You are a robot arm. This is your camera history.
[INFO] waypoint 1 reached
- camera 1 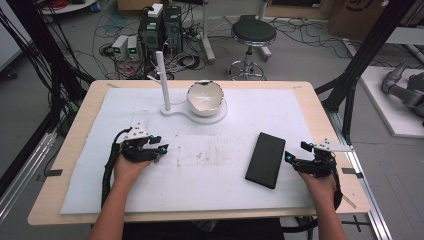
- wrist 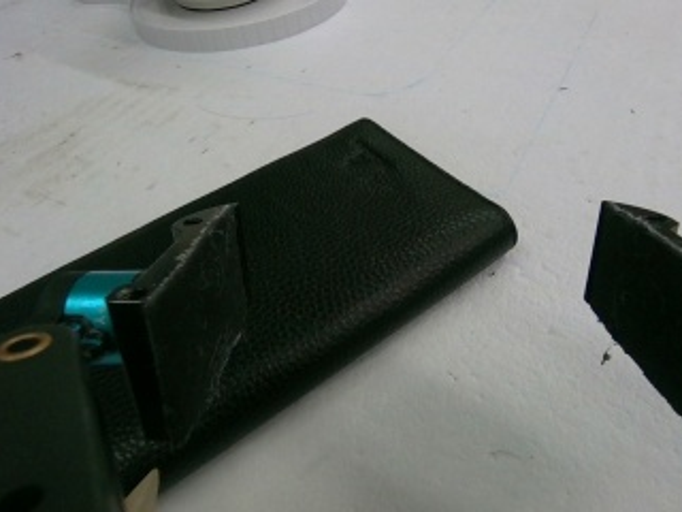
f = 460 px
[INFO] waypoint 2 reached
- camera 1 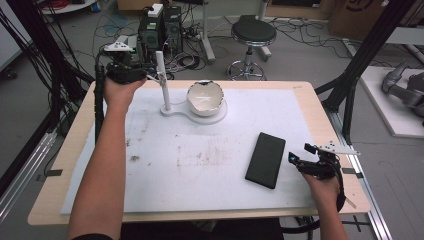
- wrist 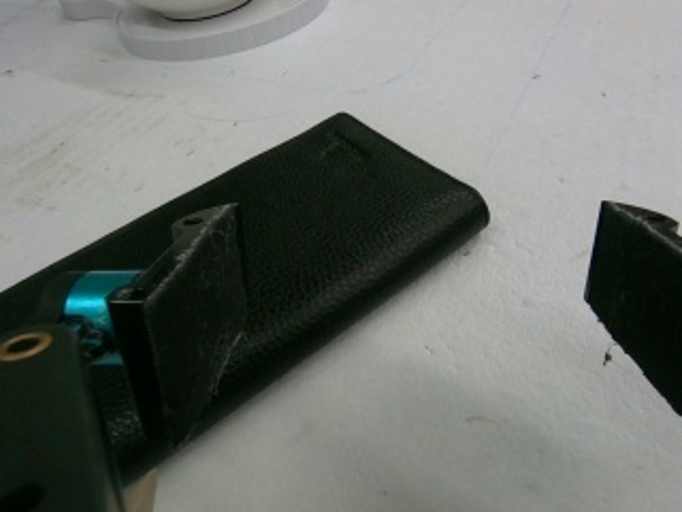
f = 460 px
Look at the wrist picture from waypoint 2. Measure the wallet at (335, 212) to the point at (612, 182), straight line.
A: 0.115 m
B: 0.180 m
A
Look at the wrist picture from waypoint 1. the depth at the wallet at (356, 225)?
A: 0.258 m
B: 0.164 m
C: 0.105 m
B
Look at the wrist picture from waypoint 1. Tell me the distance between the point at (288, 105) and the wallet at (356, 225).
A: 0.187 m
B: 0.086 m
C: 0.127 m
C
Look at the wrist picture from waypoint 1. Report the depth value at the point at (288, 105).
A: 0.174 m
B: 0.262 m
B
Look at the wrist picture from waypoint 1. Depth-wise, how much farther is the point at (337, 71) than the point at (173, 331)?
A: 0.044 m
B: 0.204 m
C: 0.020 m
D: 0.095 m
B
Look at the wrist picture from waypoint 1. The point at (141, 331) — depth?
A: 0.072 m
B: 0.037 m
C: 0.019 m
A
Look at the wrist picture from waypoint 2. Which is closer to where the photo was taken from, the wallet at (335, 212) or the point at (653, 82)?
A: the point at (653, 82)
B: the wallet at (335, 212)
B
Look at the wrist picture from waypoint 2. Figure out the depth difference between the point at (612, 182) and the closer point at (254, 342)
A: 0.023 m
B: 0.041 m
B
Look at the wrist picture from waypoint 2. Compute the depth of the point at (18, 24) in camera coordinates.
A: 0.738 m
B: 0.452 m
B
